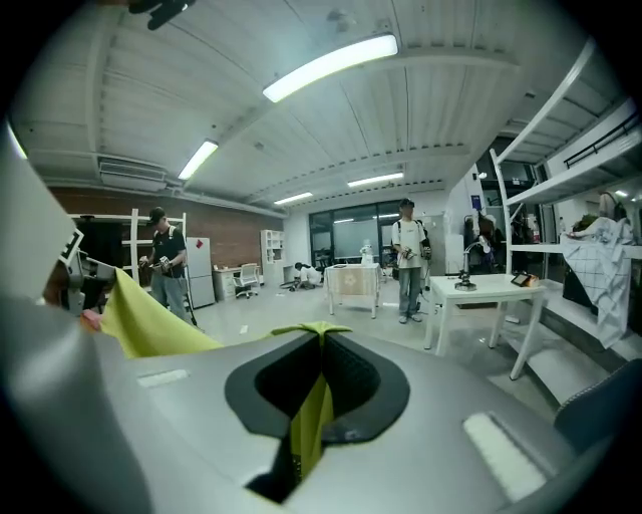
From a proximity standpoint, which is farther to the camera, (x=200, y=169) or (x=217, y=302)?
(x=217, y=302)

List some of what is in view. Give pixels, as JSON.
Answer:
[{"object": "cloth", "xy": [312, 417]}]

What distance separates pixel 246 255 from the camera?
4.158 metres

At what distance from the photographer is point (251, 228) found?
4350 mm

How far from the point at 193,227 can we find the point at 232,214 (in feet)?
3.837

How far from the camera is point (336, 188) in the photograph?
12.882ft

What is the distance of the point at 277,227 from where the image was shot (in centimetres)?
535.6

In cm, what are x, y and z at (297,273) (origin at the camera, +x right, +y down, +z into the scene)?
(-96.6, 60.5, 521.9)

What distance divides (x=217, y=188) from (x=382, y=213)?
444.7 cm

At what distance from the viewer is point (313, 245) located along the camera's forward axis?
5.000 m

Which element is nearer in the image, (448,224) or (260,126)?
(260,126)

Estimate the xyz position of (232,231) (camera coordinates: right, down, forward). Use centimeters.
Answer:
(-256.4, -68.9, 376.9)

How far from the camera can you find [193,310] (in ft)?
7.554

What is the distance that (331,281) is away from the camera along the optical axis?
2.235 meters

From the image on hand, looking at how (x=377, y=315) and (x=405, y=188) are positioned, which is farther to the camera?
(x=405, y=188)

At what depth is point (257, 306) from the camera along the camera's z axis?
2725mm

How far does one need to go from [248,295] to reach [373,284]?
279.9cm

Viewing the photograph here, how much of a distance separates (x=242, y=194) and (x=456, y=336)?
5.174 metres
